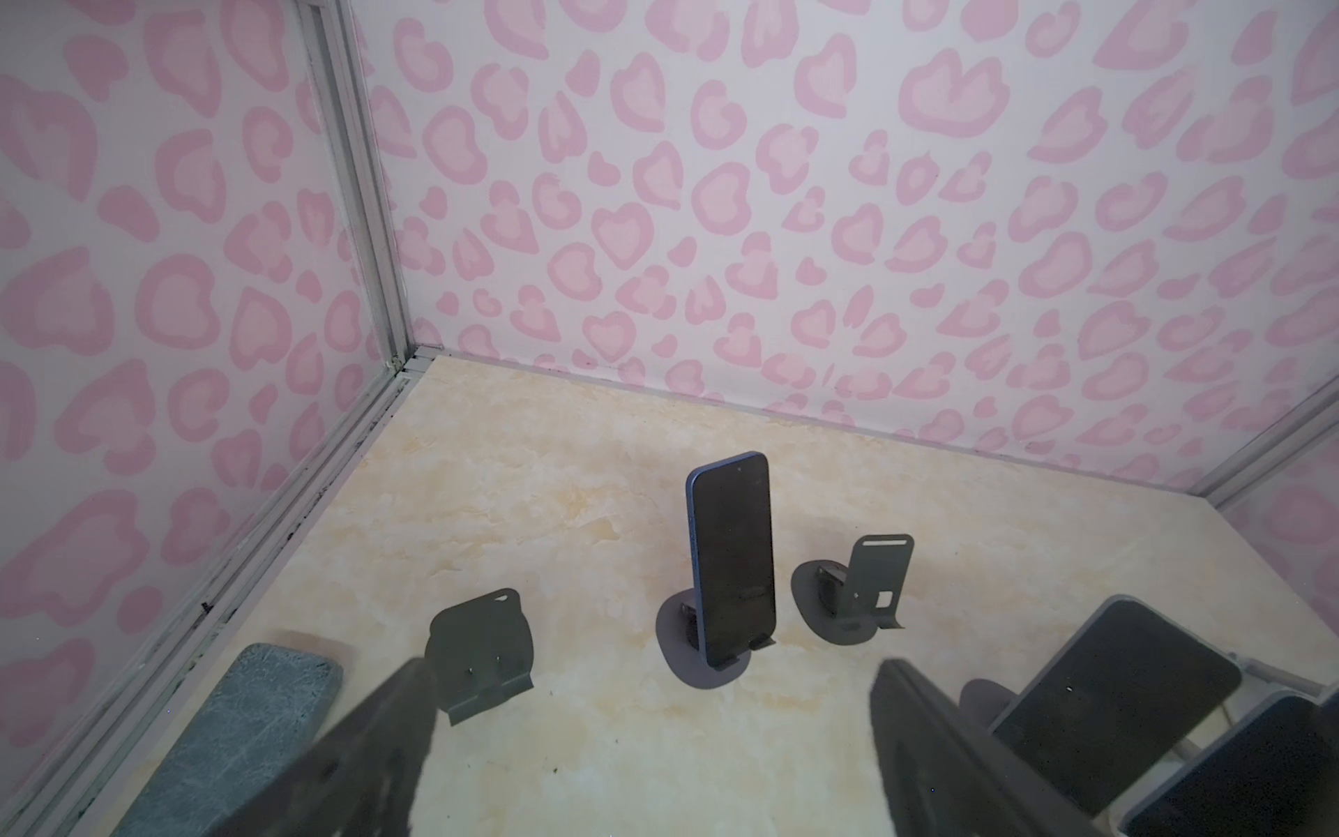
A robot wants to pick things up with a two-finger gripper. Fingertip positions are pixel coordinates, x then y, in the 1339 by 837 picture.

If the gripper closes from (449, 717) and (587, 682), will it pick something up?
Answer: No

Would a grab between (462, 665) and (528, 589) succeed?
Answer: No

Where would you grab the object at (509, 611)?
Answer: [[409, 663], [544, 614]]

